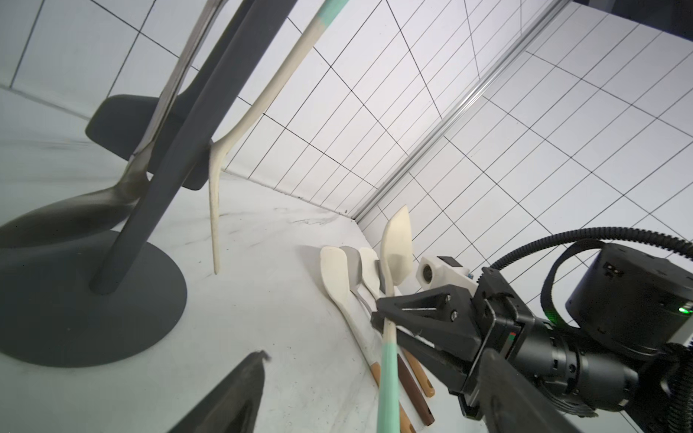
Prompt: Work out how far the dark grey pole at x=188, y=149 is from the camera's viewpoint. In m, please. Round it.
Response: About 0.20 m from the camera.

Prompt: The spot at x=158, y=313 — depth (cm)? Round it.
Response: Depth: 26 cm.

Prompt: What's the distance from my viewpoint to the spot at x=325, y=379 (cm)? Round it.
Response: The spot at x=325, y=379 sits about 35 cm away.

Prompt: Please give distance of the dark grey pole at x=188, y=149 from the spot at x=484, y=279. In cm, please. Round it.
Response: They're about 26 cm apart.

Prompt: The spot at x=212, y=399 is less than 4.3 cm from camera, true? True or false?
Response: False

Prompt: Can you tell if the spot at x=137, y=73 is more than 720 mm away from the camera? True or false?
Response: False

